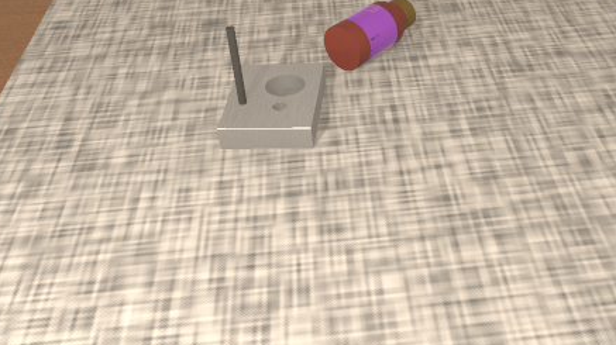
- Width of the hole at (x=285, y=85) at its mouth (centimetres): 3
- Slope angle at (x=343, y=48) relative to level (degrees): 90
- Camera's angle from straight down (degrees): 52
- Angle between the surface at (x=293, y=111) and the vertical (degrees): 89
